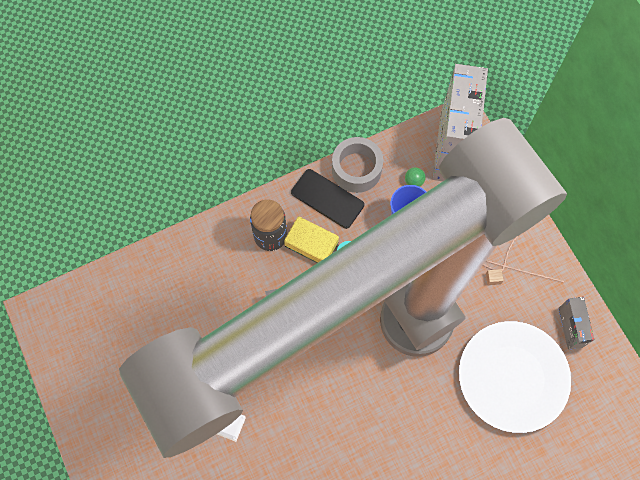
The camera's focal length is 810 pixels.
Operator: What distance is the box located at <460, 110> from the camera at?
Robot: Looks like 1.54 m.
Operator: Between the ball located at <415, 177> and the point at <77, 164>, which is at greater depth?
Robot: The point at <77, 164>, I'd say.
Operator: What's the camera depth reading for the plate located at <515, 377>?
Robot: Maybe 1.57 m.
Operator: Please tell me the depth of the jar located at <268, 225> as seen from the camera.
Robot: Its depth is about 1.55 m.
